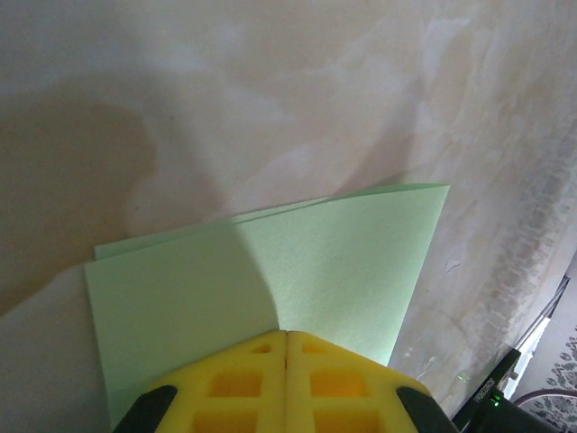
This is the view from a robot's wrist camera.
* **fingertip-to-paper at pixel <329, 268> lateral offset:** Right 0.011m.
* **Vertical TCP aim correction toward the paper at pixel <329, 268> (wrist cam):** Up.
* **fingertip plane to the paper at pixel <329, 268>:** 0.009m.
